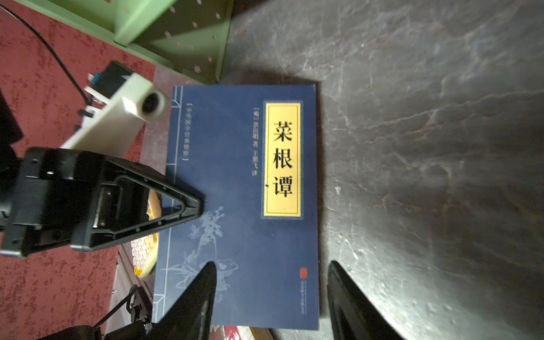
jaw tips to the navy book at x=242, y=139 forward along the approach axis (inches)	3.8
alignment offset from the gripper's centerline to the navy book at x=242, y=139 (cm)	2.0 left and 3.1 up
